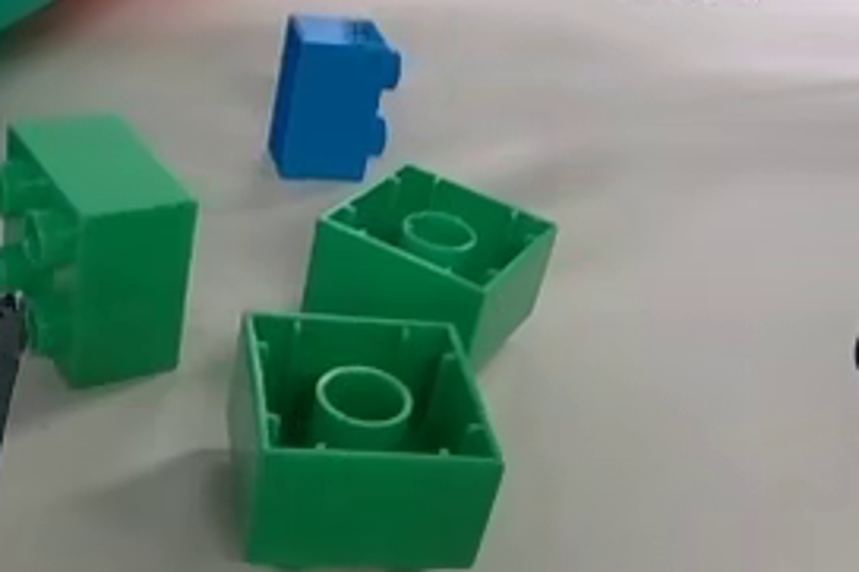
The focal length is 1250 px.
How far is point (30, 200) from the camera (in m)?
0.197
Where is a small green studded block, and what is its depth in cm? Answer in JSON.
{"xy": [99, 219], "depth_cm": 18.0}
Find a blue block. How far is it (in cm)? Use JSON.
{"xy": [339, 61], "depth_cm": 25.8}
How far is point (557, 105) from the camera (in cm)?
31.9
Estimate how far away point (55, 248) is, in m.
0.182
